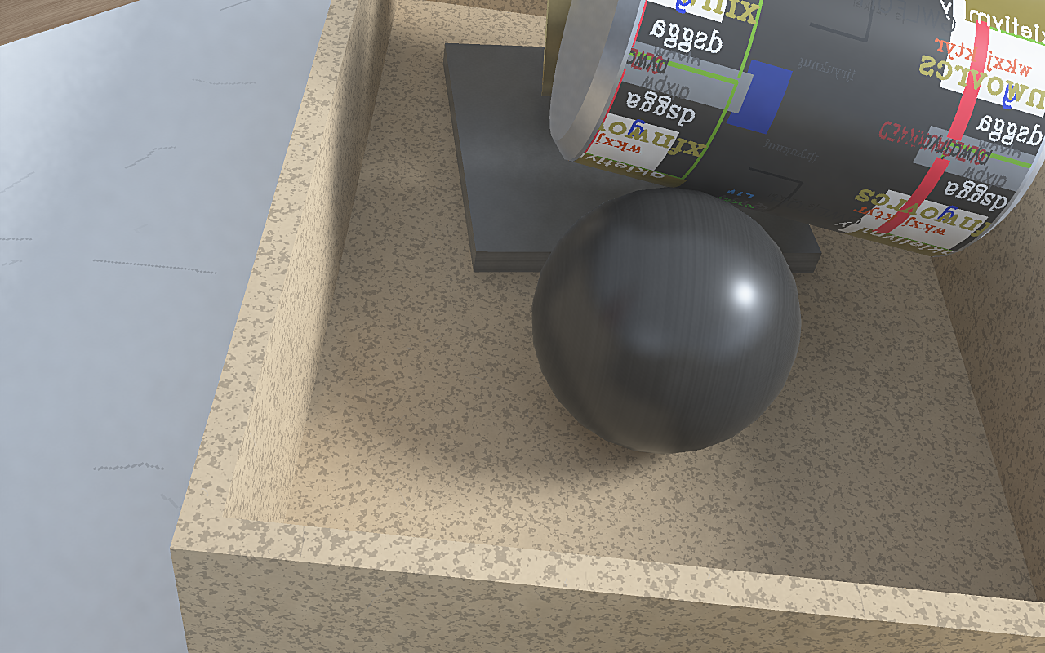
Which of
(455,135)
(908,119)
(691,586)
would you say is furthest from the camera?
(455,135)

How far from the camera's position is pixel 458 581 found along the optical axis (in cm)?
18.4

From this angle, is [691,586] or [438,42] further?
[438,42]

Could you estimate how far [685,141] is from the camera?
263mm

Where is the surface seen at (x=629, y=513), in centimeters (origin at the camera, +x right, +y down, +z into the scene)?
(2.7, 4.7, 28.4)

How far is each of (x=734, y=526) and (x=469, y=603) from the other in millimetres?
115

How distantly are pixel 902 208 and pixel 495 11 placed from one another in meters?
0.213

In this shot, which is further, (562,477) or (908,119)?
(562,477)

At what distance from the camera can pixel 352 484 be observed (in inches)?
11.00

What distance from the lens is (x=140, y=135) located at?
364mm

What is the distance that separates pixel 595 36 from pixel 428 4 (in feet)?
0.610

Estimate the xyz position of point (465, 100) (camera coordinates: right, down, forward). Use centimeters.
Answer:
(-1.9, -7.6, 38.0)

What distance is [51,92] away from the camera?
14.69 inches

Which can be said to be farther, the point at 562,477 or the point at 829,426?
the point at 829,426

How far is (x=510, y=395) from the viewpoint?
30.6 centimetres

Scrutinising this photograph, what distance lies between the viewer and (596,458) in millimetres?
295

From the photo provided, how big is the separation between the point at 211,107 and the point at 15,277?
94mm

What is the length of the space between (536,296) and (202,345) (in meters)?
0.095

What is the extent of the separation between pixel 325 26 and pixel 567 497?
134 millimetres

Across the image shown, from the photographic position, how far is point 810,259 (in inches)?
13.83

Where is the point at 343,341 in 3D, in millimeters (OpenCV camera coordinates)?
(-49, 4, 311)

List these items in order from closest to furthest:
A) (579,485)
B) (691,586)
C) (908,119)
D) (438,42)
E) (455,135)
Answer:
(691,586)
(908,119)
(579,485)
(455,135)
(438,42)

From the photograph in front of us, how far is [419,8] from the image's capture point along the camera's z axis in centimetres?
43.1
